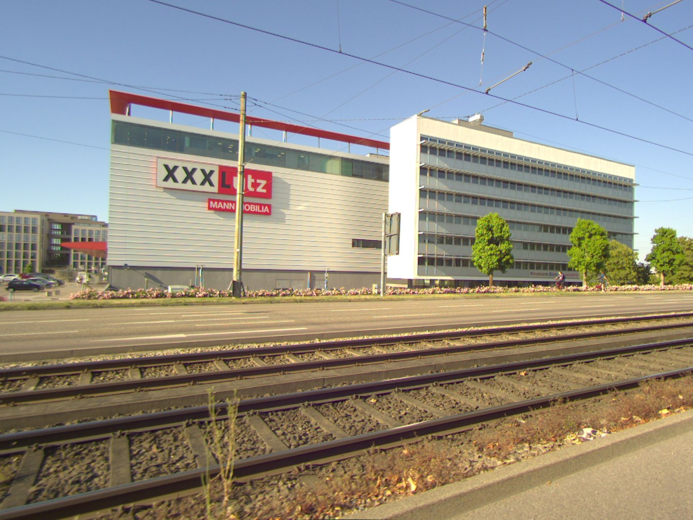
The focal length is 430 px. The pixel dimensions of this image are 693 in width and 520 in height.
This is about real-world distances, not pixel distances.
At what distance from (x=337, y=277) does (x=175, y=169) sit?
107 feet

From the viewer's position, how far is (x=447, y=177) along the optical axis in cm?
6984

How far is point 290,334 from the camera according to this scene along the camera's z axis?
9.72 metres

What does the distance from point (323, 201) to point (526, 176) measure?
124 feet

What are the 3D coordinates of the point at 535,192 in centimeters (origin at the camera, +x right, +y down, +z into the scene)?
(3525, -1216, 7942)

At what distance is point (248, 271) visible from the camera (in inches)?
2826

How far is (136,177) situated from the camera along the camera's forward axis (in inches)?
2515

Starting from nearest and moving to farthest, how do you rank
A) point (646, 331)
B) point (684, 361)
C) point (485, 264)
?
point (684, 361) → point (646, 331) → point (485, 264)

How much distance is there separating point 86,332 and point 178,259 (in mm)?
60034

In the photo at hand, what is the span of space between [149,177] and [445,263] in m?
47.8

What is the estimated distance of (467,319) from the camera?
40.8 ft

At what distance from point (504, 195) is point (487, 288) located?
47.3 metres

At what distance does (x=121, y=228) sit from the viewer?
6294 centimetres

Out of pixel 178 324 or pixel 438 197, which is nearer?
pixel 178 324

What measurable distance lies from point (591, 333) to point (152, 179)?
66243 millimetres

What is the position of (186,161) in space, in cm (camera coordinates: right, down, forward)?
(-2484, -1465, 6667)

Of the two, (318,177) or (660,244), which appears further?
(318,177)

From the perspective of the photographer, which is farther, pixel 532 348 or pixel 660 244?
pixel 660 244

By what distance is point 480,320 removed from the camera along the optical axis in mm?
12628

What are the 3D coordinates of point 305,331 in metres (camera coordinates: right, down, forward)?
(-0.95, 1.60, 9.96)

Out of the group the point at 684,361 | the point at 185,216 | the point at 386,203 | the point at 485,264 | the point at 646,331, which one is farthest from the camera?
the point at 386,203

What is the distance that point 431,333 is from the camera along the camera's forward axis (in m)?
10.1

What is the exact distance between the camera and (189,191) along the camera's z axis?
221 feet
